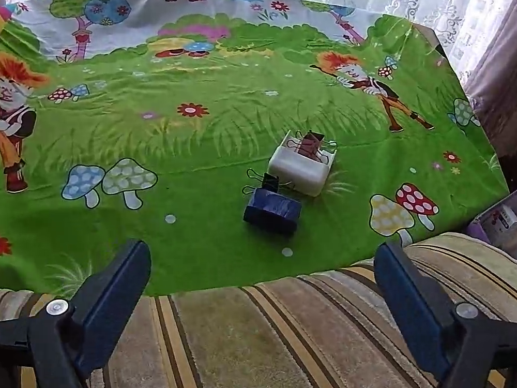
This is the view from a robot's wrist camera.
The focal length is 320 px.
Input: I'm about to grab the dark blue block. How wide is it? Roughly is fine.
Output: Maybe 5 cm.
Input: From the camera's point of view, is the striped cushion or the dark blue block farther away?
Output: The dark blue block is the more distant one.
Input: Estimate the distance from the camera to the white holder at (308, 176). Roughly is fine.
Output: It's about 33 cm away.
